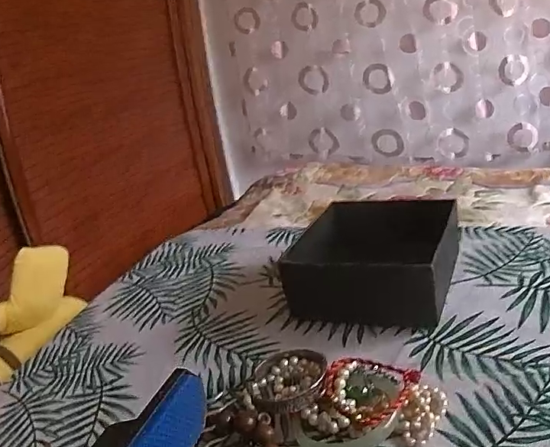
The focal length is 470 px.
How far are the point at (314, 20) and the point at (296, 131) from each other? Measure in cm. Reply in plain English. The estimated distance from the point at (296, 131) to the point at (314, 20) is 57.7 cm.
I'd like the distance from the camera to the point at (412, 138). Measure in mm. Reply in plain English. In this image, the depth of the point at (412, 138) is roughly 2164 mm.
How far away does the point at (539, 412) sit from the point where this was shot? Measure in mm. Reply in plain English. The distance between the lens and the point at (539, 412) is 229 mm.
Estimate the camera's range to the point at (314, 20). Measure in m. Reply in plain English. The distance from the camera to the point at (314, 20) is 2.137 m.
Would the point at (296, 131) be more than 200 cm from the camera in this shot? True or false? true
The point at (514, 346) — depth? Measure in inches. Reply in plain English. The camera sees the point at (514, 346) at a depth of 11.4 in.
